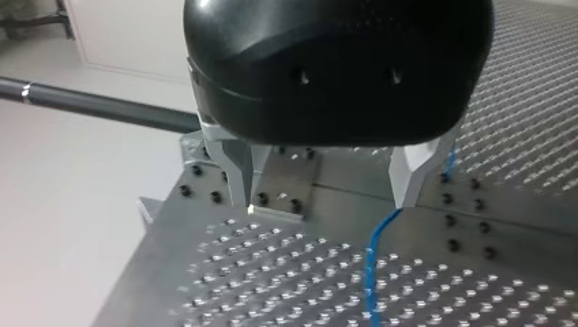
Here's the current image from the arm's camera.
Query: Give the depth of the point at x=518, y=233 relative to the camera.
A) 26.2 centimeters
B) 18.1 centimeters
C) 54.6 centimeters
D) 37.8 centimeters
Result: D
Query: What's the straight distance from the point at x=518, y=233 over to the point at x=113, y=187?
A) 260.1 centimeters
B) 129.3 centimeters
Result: B
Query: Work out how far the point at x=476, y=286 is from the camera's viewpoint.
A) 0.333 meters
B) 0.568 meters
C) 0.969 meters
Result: A
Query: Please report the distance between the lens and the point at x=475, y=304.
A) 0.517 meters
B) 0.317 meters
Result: B
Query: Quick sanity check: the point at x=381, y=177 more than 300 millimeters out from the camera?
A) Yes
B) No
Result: A
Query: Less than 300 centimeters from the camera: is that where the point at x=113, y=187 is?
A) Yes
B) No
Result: A
